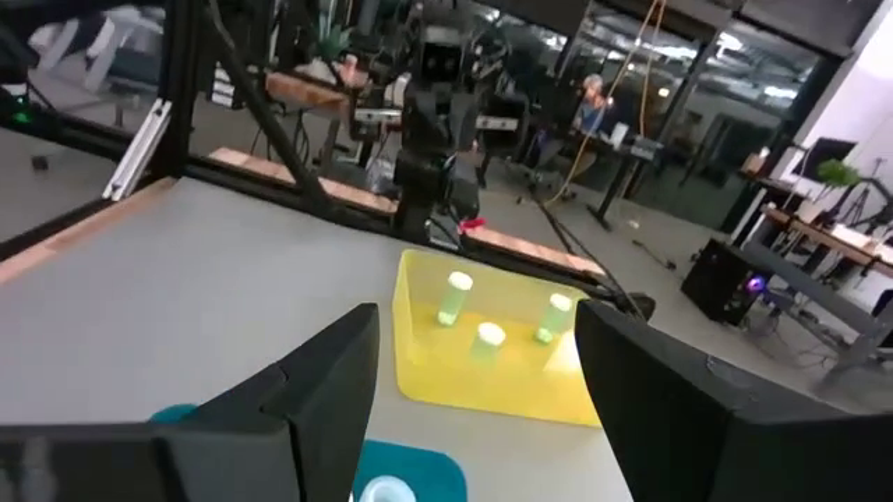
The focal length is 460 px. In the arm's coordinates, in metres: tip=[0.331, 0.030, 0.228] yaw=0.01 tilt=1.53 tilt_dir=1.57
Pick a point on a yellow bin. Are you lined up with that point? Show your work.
Yellow bin: pixel (461, 384)
Going straight down, the gripper lands: below the image
Error right in the image: about 0.072 m
Error up in the image: about 0.238 m
Image right, in the arm's axes = (cos(yaw), sin(yaw)) = (cos(0.01), sin(0.01)) = (1.000, 0.010)
Image up, in the arm's axes = (-sin(yaw), cos(yaw)) = (-0.010, 1.000)
Move = error right * image right + error up * image up = 0.072 * (1.000, 0.010) + 0.238 * (-0.010, 1.000) = (0.070, 0.239) m
Goal = tip + move = (0.331, 0.030) + (0.070, 0.239) = (0.401, 0.269) m
Distance to move = sqrt(0.070^2 + 0.239^2) = 0.249 m
Lined up (within 0.02 m)? 0.249 >= 0.02, so no
